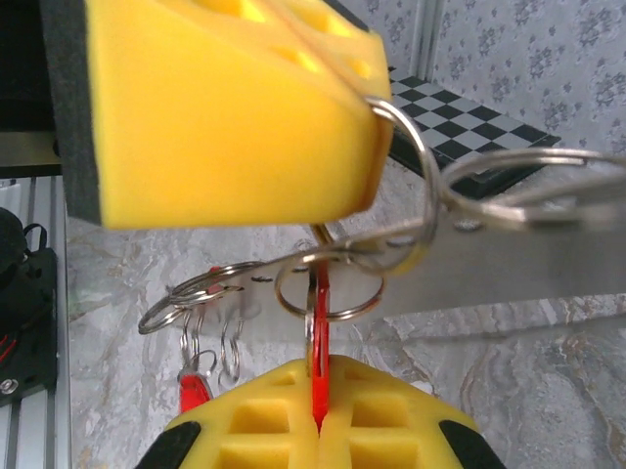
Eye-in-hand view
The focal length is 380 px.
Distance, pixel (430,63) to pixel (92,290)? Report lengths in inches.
Somewhere around 30.1 inches.

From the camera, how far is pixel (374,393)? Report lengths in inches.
Approximately 2.9 inches.

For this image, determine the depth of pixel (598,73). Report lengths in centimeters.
53.5 centimeters from the camera.

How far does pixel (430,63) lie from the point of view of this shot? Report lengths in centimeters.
81.2 centimeters or so.

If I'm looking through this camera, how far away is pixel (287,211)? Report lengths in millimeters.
Maybe 51 millimeters.

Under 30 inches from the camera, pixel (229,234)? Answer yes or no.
yes

